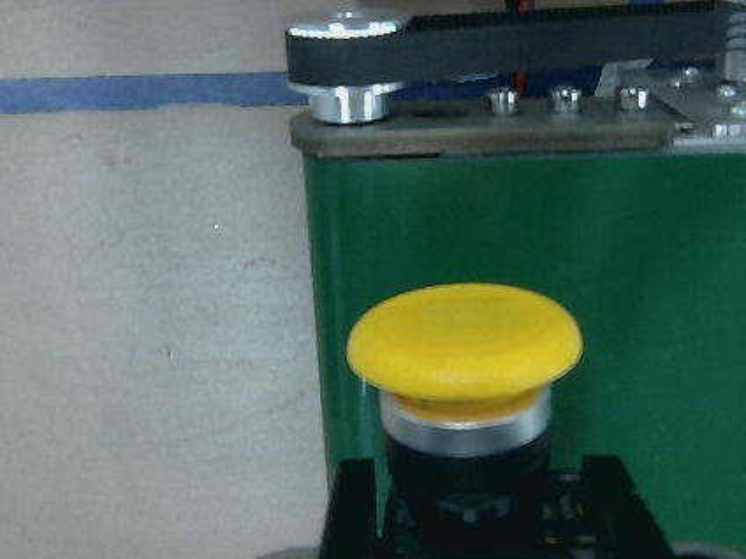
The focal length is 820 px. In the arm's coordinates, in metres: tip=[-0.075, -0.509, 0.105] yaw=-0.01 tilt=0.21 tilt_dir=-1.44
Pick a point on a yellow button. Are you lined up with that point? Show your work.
Yellow button: at (449, 341)
Where the gripper would land: (442, 286)
Gap right in the picture ≈ -0.006 m
Gap up in the picture ≈ 0.042 m (measured in the arm's xy plane; from this camera angle, the point appears below the landing spot)
Picture right, in the arm's axes = (cos(yaw), sin(yaw)) = (cos(-0.01), sin(-0.01)) = (1.000, -0.010)
Picture up, in the arm's axes = (-sin(yaw), cos(yaw)) = (0.010, 1.000)
Move = gap right × picture right + gap up × picture up = -0.006 × (1.000, -0.010) + 0.042 × (0.010, 1.000) = (-0.006, 0.042) m
Target = tip + move = (-0.075, -0.509) + (-0.006, 0.042) = (-0.081, -0.467) m
Distance to move = √((-0.006)² + 0.042²) = 0.042 m
Lined up (within 0.02 m)? 0.042 ≥ 0.02, so no
